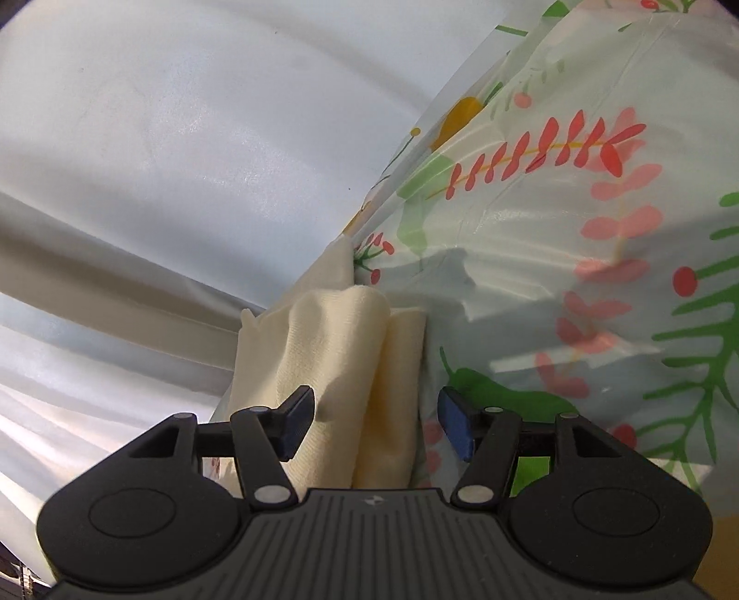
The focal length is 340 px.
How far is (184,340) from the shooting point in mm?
456

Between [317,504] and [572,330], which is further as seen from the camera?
[572,330]

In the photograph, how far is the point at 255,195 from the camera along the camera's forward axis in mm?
345

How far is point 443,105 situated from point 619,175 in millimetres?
220

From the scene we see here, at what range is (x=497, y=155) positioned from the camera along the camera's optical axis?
0.164m

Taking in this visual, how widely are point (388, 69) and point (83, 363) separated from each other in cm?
69.5

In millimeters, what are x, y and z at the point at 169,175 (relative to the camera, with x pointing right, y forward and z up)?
(-217, 298, 146)

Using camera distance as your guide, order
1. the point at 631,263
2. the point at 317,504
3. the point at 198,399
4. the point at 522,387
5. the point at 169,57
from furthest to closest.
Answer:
the point at 198,399, the point at 169,57, the point at 522,387, the point at 631,263, the point at 317,504

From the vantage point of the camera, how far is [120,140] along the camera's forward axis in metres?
0.249

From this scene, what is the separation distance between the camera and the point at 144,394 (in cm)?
59.5

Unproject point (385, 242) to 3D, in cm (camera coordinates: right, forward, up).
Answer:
(0.8, 23.9, 5.0)

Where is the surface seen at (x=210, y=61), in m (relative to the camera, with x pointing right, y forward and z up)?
(-0.147, 0.221, 0.226)

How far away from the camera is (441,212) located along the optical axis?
19.5cm

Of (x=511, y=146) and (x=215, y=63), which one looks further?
(x=215, y=63)

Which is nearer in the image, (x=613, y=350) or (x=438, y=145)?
(x=613, y=350)

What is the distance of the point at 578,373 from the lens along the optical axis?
0.103 metres

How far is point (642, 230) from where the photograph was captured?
90 millimetres

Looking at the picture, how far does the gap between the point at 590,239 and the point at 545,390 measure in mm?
60

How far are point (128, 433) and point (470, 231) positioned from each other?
923 mm

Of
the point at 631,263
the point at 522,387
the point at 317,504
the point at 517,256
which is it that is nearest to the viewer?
the point at 317,504

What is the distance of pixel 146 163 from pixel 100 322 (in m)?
0.251

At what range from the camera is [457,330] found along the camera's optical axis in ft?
0.521

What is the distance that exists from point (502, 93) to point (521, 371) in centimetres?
16.2
